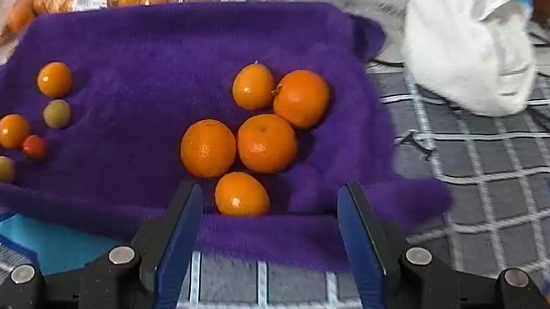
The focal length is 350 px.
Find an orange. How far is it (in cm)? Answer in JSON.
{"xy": [208, 142], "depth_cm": 22.1}
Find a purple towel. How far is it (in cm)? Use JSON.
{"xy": [158, 69], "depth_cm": 30.4}
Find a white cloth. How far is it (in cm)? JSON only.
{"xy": [465, 47], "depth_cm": 23.3}
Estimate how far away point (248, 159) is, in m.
0.224
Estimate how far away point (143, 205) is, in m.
0.222
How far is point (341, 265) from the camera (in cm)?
18.9
